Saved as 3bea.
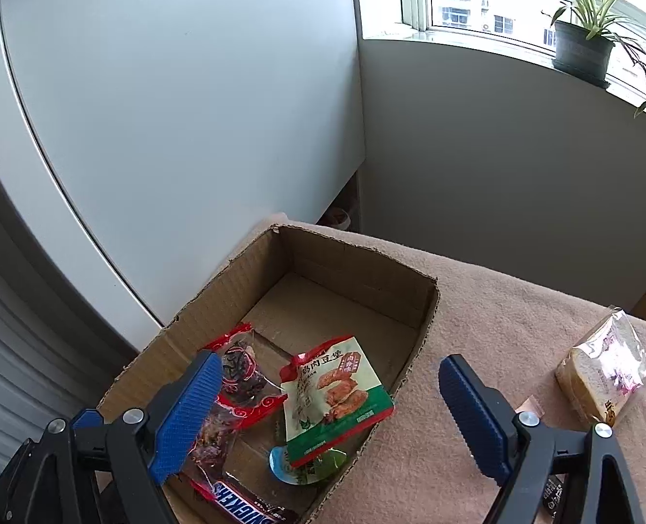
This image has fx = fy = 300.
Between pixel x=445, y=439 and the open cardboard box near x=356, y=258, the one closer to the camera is pixel x=445, y=439.
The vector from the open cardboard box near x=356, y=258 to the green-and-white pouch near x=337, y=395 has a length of 11.8 centimeters.
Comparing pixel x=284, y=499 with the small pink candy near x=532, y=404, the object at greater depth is the small pink candy near x=532, y=404.
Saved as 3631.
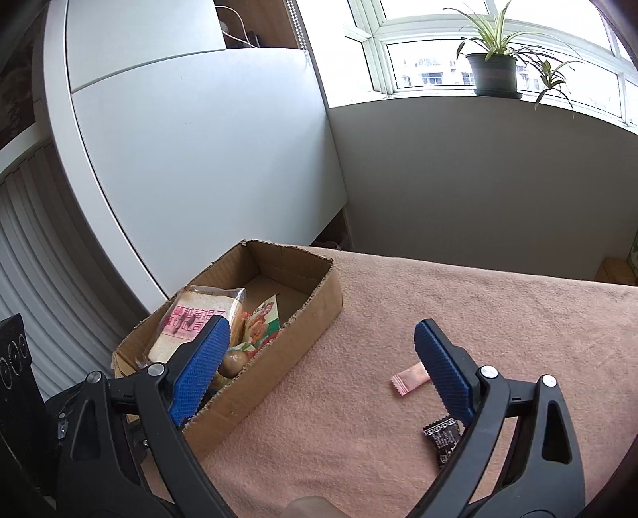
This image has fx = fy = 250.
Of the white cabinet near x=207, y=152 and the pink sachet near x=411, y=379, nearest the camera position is the pink sachet.
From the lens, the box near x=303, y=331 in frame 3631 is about 21.6 centimeters away.
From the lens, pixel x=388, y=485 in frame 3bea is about 16.6 centimeters away.
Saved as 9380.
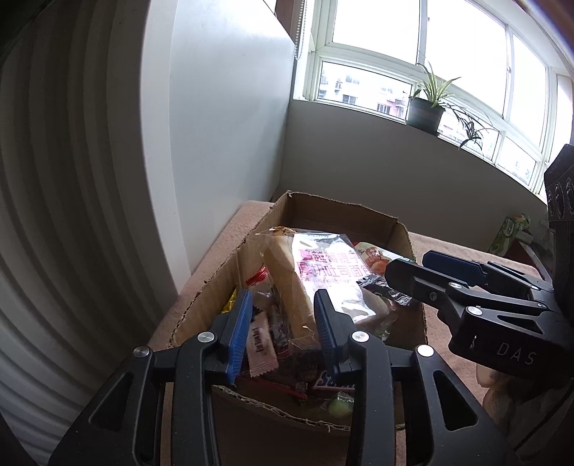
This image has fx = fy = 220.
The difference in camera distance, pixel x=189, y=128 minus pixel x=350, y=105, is -102.9 centimeters.
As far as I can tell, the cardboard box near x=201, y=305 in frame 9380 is 14.7 centimeters from the camera.
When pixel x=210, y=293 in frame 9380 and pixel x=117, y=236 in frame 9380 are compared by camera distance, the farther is pixel x=117, y=236 in frame 9380.
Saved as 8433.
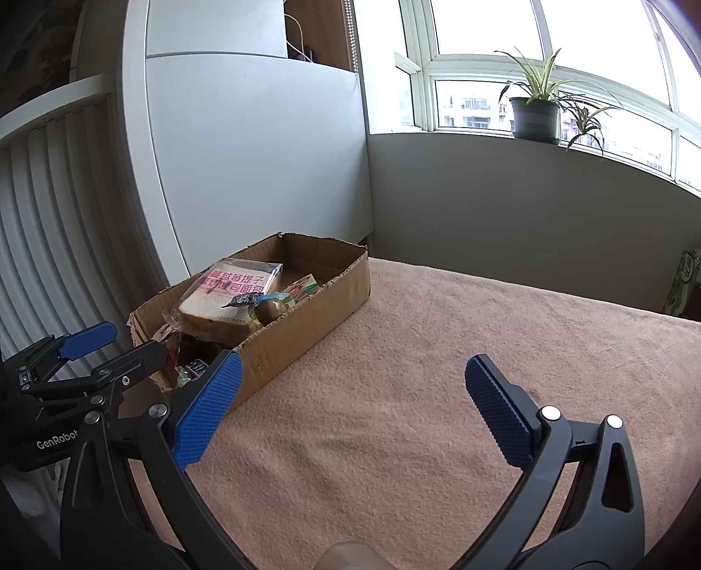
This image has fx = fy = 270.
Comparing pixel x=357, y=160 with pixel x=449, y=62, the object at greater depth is pixel x=449, y=62.
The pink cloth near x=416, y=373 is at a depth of 22.5 centimeters.
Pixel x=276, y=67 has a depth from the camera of 39.9 centimeters.
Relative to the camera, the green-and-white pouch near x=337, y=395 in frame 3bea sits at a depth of 17.7 centimeters.
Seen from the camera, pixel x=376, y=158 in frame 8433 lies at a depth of 76.4 centimeters.
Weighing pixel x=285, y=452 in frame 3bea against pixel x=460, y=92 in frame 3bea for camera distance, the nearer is pixel x=285, y=452 in frame 3bea.
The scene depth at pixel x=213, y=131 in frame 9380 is 23.6 centimeters.
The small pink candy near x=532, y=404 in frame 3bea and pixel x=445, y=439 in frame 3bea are 8.4 centimeters apart.
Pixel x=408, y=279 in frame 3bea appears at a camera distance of 23.0 centimeters.
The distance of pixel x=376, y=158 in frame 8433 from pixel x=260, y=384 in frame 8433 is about 72.8 centimeters.
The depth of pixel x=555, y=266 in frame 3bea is 64.9 centimeters.
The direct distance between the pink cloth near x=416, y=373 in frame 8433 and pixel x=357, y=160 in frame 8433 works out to 65.7 centimeters.
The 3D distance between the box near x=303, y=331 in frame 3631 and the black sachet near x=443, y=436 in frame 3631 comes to 15.4 centimeters.
